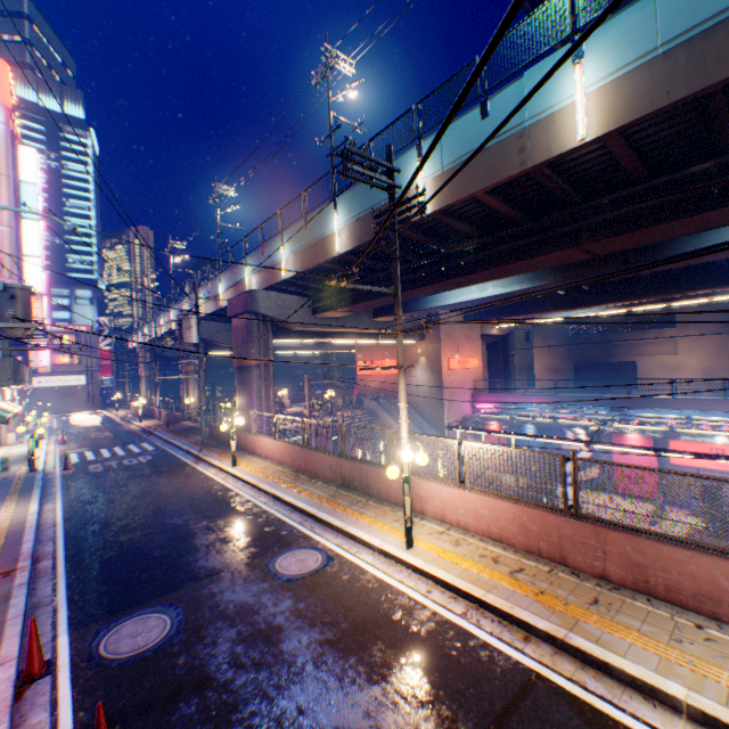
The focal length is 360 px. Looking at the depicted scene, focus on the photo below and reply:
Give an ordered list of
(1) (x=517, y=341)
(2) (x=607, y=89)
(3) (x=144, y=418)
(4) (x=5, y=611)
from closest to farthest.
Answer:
(4) (x=5, y=611) → (2) (x=607, y=89) → (3) (x=144, y=418) → (1) (x=517, y=341)

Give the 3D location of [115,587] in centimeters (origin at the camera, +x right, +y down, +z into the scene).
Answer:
(-530, 474, 776)

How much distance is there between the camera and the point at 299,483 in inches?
533

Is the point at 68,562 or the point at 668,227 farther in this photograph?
the point at 668,227

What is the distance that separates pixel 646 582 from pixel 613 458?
24.3 metres

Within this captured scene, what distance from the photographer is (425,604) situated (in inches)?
263

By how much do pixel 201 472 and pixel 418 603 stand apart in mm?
13038

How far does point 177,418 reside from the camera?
3155cm

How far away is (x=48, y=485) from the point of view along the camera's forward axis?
1566 cm

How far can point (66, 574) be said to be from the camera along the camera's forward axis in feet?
27.5

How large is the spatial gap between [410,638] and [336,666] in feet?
4.12

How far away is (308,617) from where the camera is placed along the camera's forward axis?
21.3ft

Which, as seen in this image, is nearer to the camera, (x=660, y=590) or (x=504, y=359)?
(x=660, y=590)

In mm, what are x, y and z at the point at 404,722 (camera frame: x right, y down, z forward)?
(499, 4419, 4496)

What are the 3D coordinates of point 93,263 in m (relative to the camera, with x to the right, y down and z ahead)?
(-58.49, -21.80, 78.81)

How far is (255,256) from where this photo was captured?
75.7ft

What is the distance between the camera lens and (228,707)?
4.82 m

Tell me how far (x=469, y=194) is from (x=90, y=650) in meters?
13.7

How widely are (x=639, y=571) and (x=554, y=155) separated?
9.44 metres

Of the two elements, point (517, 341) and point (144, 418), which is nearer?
point (144, 418)

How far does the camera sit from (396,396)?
37219mm

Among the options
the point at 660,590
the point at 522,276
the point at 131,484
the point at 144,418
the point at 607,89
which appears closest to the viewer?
the point at 660,590

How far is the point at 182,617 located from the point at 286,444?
9.36m
